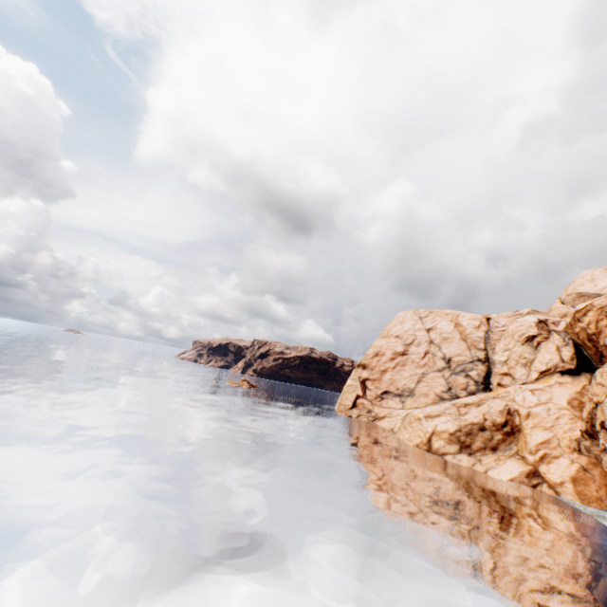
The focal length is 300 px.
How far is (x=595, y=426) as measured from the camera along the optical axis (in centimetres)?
3238

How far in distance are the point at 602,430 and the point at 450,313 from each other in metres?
45.6

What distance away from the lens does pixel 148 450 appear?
2275 centimetres

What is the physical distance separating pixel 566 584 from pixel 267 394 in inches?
2427

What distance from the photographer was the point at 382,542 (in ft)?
52.4

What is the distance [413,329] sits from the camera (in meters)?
74.8

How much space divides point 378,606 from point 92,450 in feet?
65.1

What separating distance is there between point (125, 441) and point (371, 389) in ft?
178

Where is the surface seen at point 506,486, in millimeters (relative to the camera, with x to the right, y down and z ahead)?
(20518, 18413, 30609)

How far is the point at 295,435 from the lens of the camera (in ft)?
118

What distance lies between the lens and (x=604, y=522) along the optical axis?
25.1m

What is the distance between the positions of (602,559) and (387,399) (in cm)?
4791

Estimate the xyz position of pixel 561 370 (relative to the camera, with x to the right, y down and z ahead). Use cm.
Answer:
(3595, 934, 4238)

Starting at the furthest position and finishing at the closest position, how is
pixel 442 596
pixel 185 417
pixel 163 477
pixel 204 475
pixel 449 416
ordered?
1. pixel 449 416
2. pixel 185 417
3. pixel 204 475
4. pixel 163 477
5. pixel 442 596

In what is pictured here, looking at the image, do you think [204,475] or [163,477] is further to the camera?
[204,475]

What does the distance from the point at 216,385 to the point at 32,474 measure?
55827 mm

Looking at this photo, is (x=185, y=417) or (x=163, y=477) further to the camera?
(x=185, y=417)

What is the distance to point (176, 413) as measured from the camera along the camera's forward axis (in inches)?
1417

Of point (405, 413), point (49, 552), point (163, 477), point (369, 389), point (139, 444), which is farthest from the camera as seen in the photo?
point (369, 389)

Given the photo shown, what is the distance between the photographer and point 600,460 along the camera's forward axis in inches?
1256

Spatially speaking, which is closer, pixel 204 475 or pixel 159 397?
pixel 204 475

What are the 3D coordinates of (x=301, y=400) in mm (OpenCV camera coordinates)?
(-555, 22762, 71062)

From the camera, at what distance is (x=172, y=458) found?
22.1m
